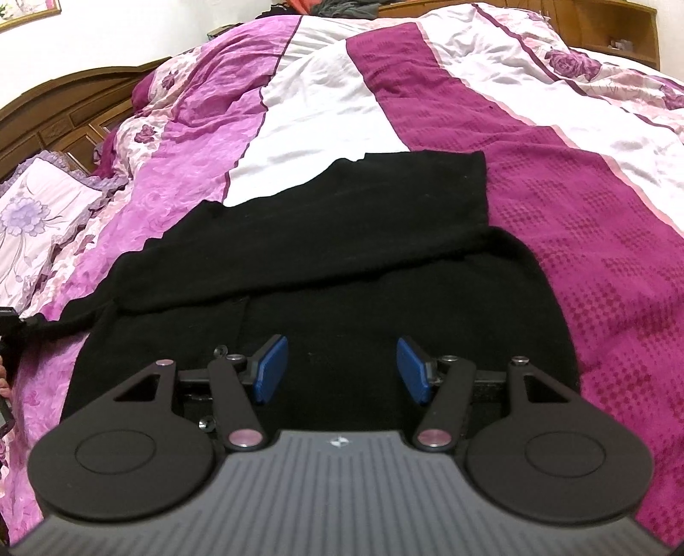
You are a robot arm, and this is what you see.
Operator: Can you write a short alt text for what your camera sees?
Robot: A black garment lies spread out on a colourful bed in front of a gripper.
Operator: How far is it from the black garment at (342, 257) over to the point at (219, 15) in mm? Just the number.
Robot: 3055
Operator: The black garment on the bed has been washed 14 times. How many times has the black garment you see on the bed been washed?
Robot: It has been washed 14 times.
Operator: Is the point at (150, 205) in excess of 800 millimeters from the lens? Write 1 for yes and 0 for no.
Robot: 0
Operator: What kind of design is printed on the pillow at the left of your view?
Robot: a purple flower
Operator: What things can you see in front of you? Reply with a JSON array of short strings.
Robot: ["black garment", "magenta, pink and white bedspread", "pillow with ruffled edge", "carved wooden headboard", "wooden furniture", "pile of cloth", "picture frame", "gripper with blue fingertips"]
